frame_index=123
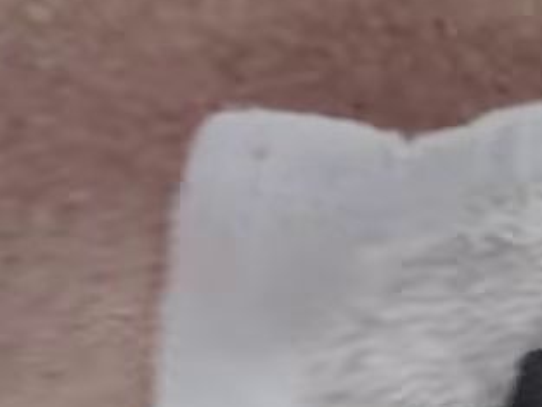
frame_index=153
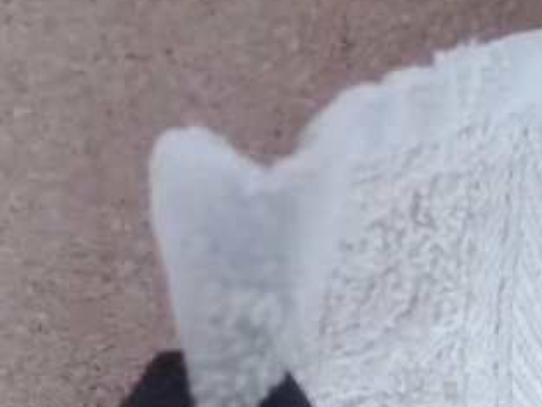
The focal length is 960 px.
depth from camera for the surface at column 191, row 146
about 5.5 in
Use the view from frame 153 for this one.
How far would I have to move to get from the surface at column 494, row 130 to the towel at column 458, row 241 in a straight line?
about 0.7 in
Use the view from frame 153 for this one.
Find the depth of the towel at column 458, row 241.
about 5.3 in
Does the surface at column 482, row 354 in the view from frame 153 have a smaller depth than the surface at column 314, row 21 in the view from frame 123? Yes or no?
no
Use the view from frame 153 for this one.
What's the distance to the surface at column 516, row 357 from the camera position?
about 5.5 in
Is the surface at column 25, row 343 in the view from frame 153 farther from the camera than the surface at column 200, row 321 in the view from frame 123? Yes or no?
yes
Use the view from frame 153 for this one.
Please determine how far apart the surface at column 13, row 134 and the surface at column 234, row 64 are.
about 1.3 in
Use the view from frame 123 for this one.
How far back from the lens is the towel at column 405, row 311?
about 4.1 in
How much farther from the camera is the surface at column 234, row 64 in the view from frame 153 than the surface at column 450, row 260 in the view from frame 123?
1.2 in
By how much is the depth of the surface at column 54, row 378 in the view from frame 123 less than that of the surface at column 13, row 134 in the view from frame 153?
1.3 in
